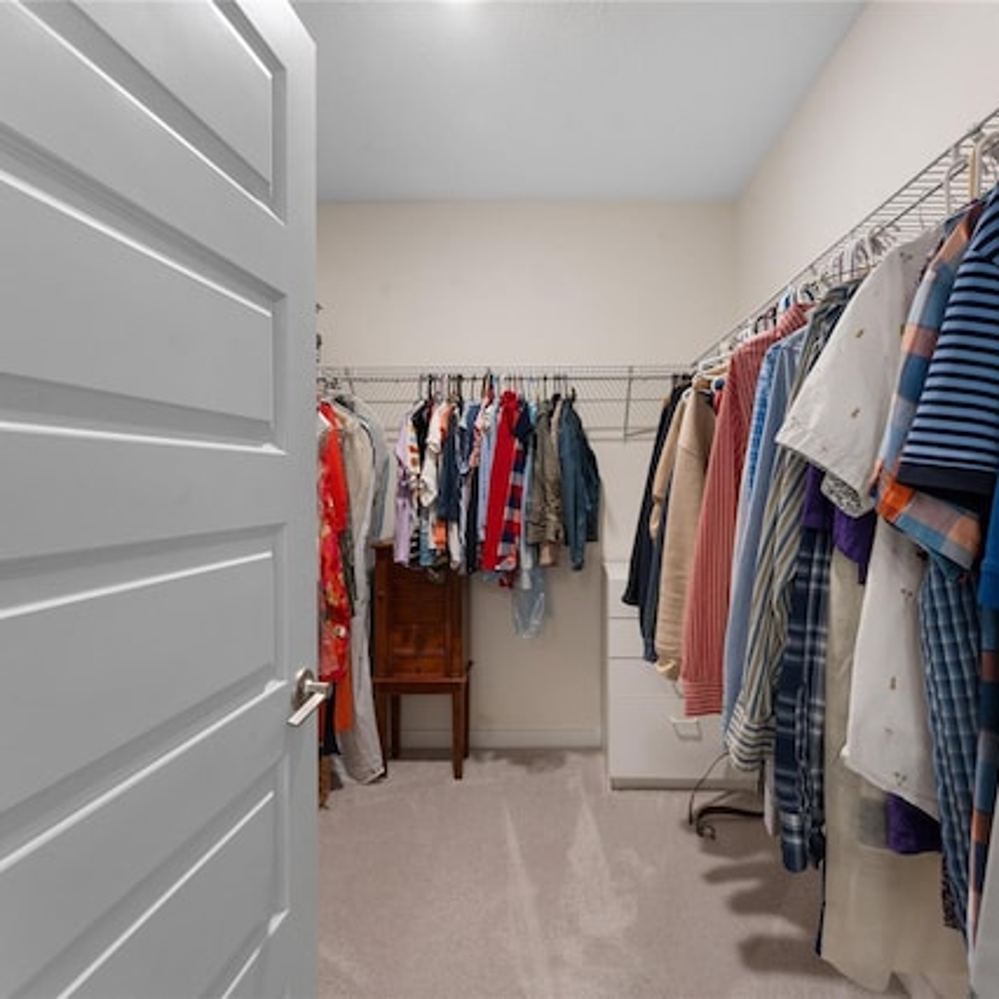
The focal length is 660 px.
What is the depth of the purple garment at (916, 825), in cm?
86.9
